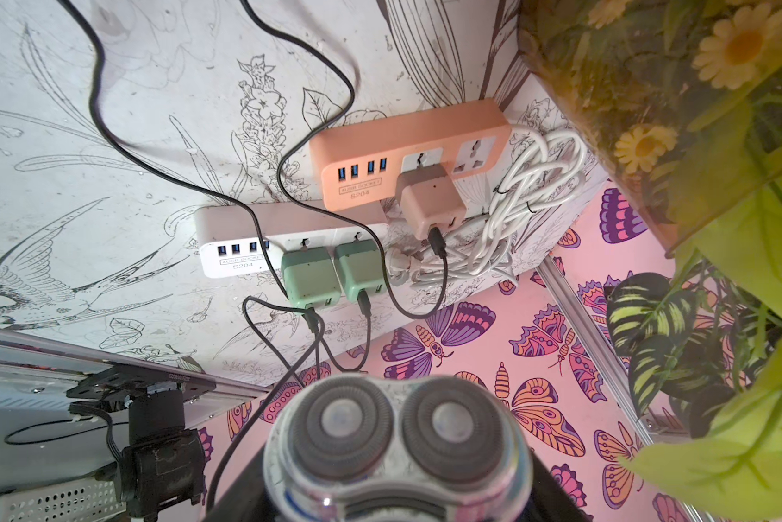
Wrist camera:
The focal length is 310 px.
Edge to edge, the plug located at column 428, row 197 spans four centimetres.
